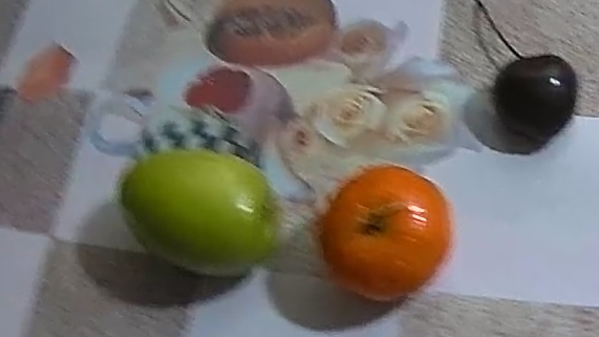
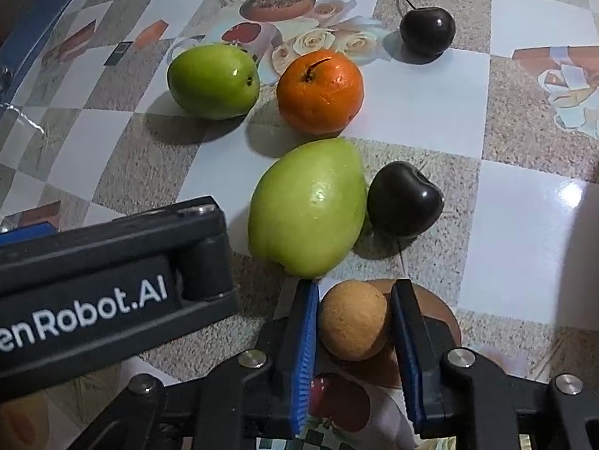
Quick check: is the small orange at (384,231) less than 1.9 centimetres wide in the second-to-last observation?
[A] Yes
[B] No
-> [B] No
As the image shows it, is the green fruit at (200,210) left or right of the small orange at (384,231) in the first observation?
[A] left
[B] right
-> [A] left
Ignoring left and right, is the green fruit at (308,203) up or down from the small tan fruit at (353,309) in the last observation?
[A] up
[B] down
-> [A] up
